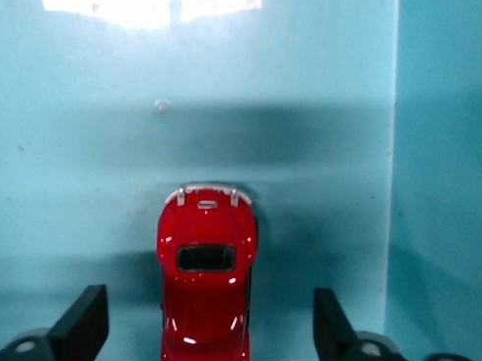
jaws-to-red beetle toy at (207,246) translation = left 0.2 cm / up 2.5 cm / back 0.1 cm
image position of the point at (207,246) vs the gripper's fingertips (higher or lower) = higher
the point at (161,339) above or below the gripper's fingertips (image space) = below
